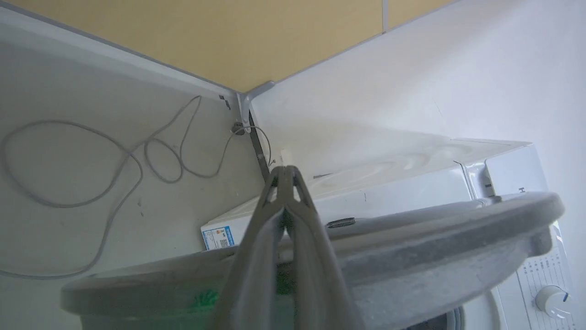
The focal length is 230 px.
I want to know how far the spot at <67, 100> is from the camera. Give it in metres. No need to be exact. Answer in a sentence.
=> The distance between the lens and the spot at <67, 100> is 0.50 metres.
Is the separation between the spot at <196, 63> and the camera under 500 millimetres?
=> no
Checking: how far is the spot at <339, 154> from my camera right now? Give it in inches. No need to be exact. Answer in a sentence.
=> The spot at <339, 154> appears at a camera distance of 42 inches.
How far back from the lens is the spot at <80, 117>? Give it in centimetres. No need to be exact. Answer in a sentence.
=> From the lens, the spot at <80, 117> is about 52 centimetres away.
